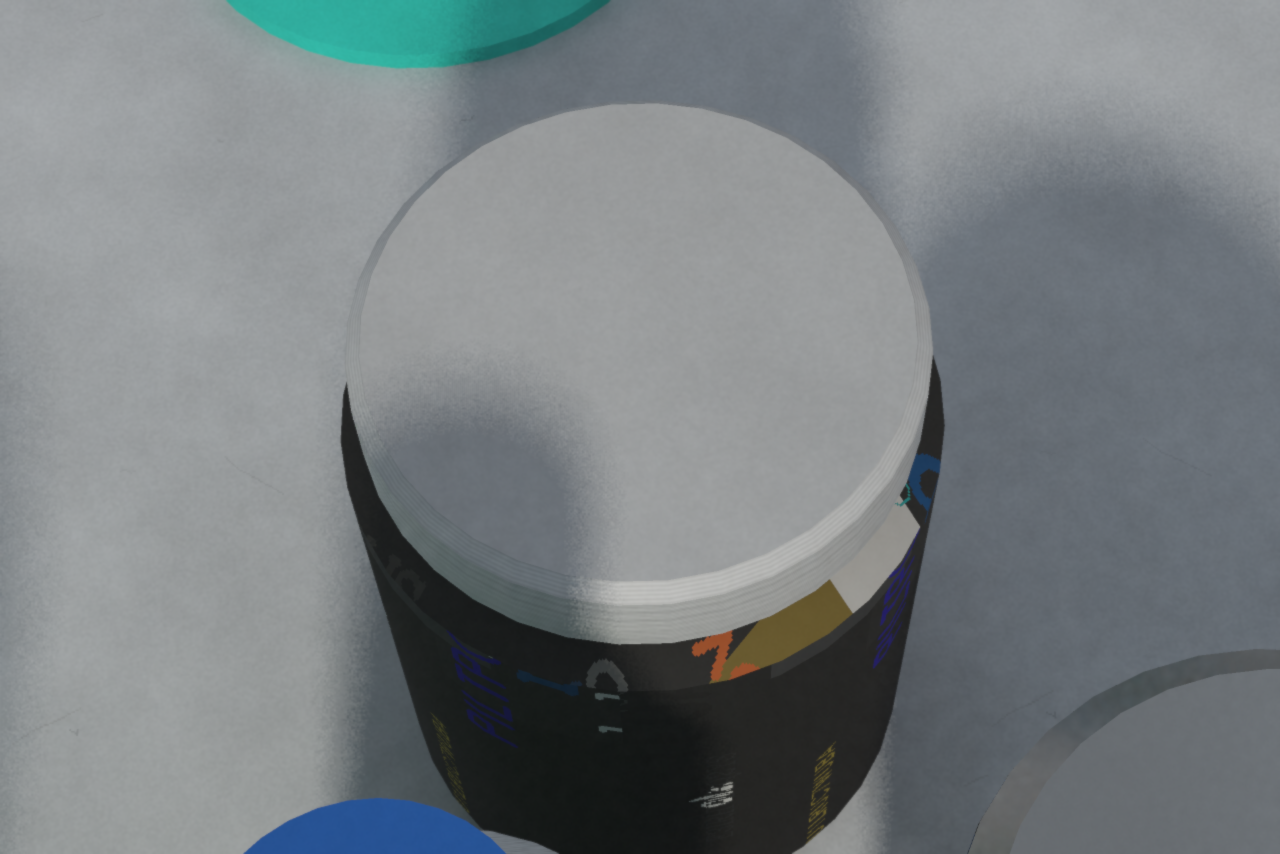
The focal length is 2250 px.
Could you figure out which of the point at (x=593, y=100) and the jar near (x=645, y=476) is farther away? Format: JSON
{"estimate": "point at (x=593, y=100)"}
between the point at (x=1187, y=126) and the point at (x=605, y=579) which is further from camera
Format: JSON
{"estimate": "point at (x=1187, y=126)"}
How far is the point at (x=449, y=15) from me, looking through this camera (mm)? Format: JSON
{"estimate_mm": 421}
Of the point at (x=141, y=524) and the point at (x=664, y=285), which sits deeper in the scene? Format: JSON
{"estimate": "point at (x=141, y=524)"}
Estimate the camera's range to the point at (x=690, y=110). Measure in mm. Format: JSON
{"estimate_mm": 282}
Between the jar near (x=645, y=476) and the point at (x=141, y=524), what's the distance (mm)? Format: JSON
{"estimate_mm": 145}
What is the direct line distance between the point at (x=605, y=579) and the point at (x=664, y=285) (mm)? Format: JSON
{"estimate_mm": 39}
